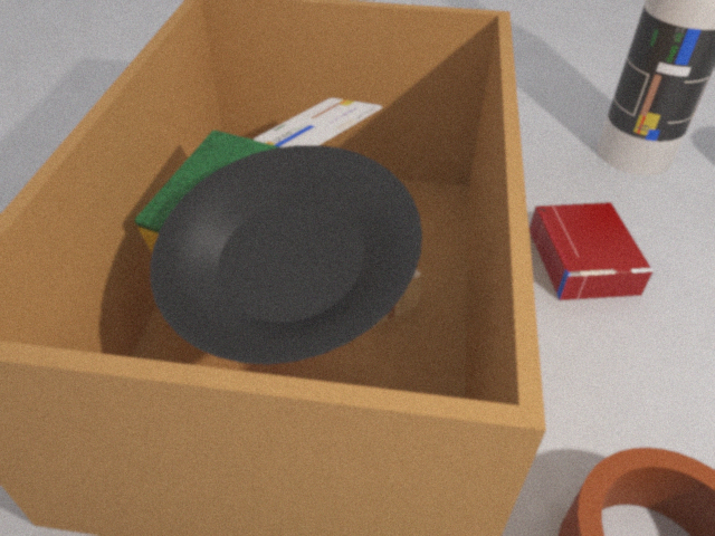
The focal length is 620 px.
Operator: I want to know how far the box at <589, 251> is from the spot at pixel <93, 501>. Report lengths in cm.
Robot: 39
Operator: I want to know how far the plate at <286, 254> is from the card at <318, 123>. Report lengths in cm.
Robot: 13
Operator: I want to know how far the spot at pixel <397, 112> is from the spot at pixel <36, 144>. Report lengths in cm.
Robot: 38
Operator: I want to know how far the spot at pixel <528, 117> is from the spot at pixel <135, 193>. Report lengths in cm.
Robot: 46
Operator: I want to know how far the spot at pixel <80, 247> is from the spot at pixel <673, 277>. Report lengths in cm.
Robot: 46
